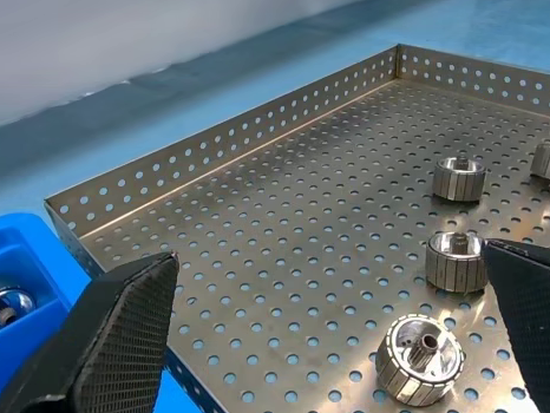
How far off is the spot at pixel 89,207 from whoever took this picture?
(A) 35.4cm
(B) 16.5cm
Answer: A
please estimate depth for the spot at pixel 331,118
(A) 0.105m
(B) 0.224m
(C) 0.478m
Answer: C
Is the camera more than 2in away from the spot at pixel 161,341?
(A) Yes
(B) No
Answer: A
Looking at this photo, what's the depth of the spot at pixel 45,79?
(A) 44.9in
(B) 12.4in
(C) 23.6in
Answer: C
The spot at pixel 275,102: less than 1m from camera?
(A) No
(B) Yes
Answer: B
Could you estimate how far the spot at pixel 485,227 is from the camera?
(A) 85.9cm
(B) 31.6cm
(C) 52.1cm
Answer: B
